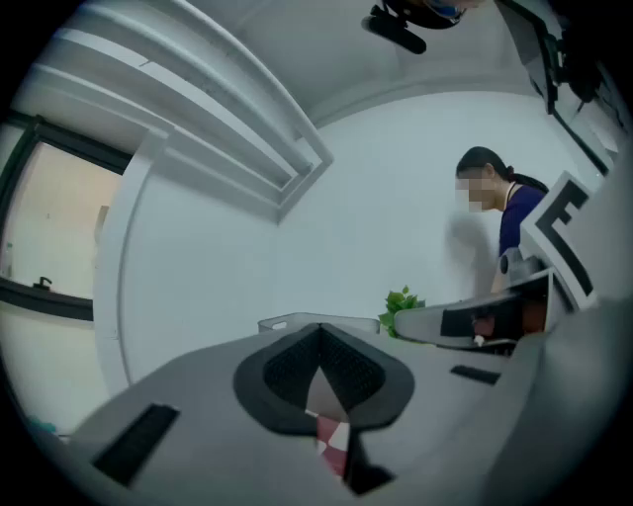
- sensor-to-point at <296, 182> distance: 42.9 inches.
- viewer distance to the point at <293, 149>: 32.5 inches.
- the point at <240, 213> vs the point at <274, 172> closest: The point at <240, 213>.
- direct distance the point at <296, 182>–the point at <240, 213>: 19.8 inches.
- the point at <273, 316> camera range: 39.3 inches.
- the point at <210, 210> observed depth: 25.9 inches.
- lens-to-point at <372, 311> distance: 27.8 inches.
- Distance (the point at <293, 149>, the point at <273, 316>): 45.1 inches.
